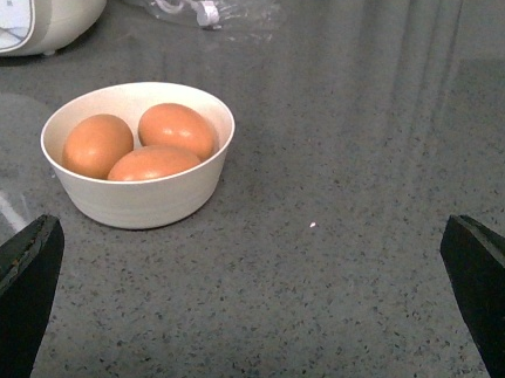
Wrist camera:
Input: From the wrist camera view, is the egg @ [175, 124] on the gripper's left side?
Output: yes
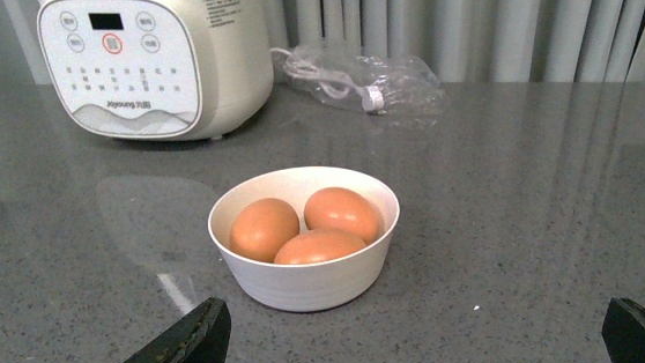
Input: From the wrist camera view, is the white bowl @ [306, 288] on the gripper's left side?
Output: yes
